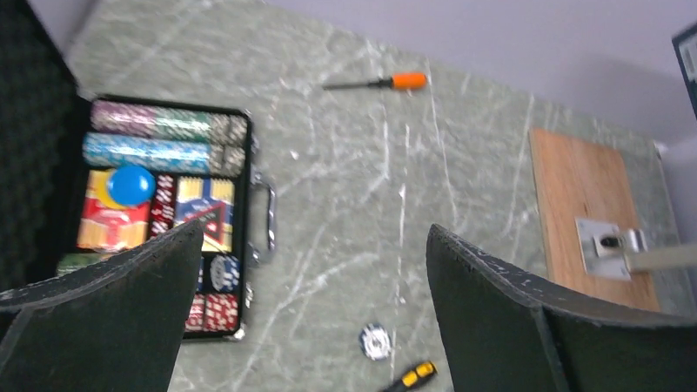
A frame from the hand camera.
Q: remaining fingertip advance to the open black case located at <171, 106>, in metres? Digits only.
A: 0.302
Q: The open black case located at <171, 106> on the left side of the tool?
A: Yes.
